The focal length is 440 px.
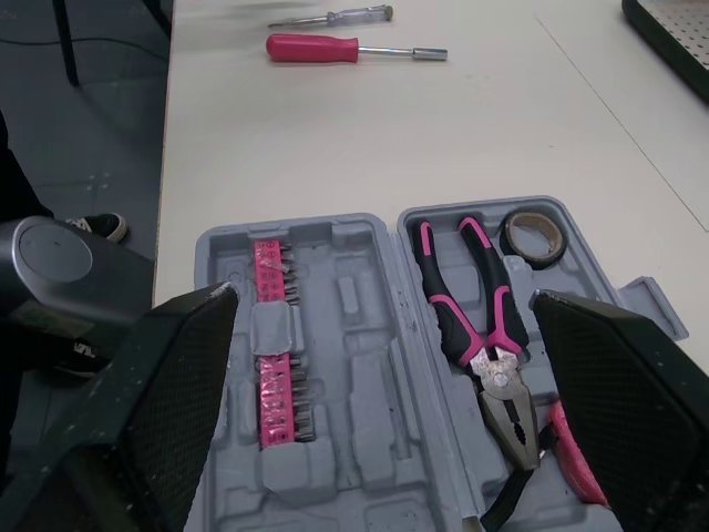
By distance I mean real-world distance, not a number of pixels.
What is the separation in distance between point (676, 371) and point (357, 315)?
0.646 ft

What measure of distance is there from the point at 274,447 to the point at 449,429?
0.278 feet

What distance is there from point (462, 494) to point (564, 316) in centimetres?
14.2

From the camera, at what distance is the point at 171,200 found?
31.3 centimetres

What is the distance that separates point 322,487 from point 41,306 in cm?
26.8

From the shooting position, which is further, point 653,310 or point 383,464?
point 653,310

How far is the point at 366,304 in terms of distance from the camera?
0.258 meters

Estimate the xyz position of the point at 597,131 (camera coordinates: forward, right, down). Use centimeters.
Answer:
(38.7, 21.8, -12.4)

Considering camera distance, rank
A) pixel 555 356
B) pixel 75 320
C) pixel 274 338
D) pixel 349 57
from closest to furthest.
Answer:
1. pixel 555 356
2. pixel 274 338
3. pixel 75 320
4. pixel 349 57

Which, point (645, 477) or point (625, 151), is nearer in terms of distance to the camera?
point (645, 477)

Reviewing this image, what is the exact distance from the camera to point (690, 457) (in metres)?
0.058

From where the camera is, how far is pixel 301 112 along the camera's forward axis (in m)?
0.377

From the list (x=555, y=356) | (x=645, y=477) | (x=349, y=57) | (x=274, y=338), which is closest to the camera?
(x=645, y=477)

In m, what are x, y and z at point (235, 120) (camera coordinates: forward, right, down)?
(0.368, -0.103, -0.126)

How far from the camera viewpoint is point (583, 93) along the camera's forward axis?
418 millimetres

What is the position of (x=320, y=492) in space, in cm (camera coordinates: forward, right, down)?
(19.9, -1.6, 10.3)

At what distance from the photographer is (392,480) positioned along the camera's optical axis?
20.2 centimetres

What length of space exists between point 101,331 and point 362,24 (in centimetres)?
40.5

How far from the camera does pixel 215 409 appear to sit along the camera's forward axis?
0.084 m

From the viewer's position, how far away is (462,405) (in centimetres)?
22.0

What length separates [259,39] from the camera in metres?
0.444

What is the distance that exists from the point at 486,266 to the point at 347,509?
156mm

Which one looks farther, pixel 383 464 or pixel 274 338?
pixel 274 338
